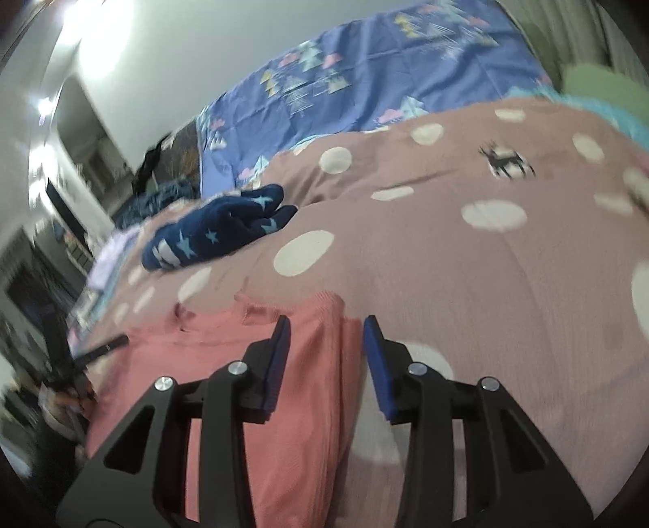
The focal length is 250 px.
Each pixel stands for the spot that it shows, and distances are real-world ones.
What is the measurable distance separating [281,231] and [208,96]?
1179 mm

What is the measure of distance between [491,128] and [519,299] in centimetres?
40.3

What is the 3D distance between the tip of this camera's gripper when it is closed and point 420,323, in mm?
61

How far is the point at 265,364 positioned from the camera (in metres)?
0.084

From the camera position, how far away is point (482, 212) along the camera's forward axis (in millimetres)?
206

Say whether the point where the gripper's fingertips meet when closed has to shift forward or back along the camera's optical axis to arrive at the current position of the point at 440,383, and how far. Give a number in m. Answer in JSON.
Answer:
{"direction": "back", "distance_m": 0.061}

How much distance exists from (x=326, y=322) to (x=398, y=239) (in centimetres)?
10.7

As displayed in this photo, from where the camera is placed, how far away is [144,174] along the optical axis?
46.35 inches

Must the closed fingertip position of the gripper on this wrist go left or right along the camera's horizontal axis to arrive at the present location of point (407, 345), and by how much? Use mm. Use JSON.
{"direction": "right", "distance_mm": 49}

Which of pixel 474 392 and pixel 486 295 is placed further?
pixel 486 295

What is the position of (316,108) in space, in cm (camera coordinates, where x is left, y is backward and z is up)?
(3.1, -79.5, 54.2)

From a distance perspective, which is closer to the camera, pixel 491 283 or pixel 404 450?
pixel 404 450

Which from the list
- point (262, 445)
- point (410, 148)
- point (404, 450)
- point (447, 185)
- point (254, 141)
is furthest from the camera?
point (254, 141)

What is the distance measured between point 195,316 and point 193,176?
106.6 cm

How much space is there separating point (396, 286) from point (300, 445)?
123 millimetres

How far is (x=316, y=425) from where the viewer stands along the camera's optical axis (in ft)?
0.369

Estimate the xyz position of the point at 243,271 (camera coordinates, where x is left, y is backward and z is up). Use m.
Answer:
(0.098, -0.288, -0.016)

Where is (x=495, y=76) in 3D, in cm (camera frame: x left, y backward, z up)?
(-54.9, -50.2, 58.6)

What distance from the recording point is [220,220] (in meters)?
0.361

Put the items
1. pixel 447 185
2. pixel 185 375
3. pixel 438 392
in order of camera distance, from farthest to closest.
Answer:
pixel 447 185 → pixel 185 375 → pixel 438 392

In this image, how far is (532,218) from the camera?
0.167m

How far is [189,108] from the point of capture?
1058mm

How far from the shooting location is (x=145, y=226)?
2.455ft

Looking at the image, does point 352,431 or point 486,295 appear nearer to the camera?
point 352,431

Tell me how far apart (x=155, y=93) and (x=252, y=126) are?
0.883 m

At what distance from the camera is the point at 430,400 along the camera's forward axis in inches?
2.43

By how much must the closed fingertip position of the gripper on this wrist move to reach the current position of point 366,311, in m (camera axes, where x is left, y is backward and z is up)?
(-0.027, -0.039, 0.000)
